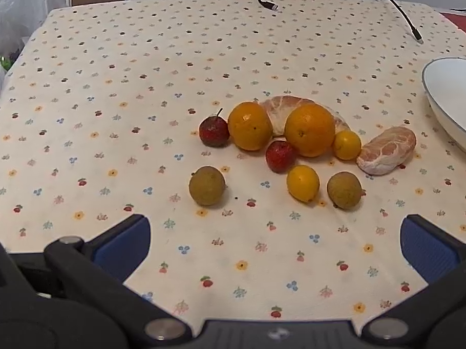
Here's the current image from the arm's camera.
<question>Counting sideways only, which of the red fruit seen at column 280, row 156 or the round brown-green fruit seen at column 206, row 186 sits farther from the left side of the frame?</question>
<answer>the red fruit</answer>
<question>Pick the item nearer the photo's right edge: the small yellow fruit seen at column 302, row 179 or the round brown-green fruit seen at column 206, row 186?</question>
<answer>the small yellow fruit</answer>
